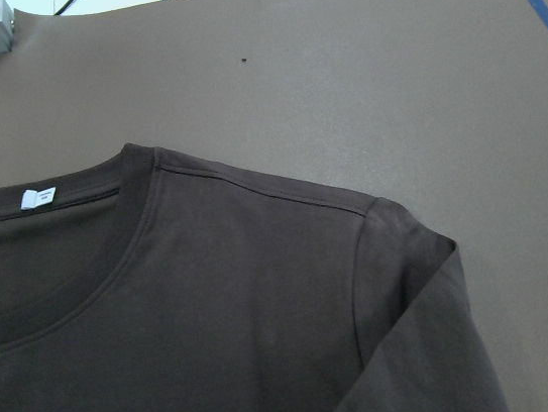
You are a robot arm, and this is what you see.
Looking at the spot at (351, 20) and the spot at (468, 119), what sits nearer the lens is the spot at (468, 119).
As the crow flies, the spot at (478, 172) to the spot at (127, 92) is 230 millimeters.
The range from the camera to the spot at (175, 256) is 258 millimeters.
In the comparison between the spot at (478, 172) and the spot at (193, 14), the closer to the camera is the spot at (478, 172).
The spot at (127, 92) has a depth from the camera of 315 millimeters.
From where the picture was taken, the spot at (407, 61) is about 316 millimeters away.
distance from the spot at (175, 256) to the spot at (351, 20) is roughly 211 millimeters
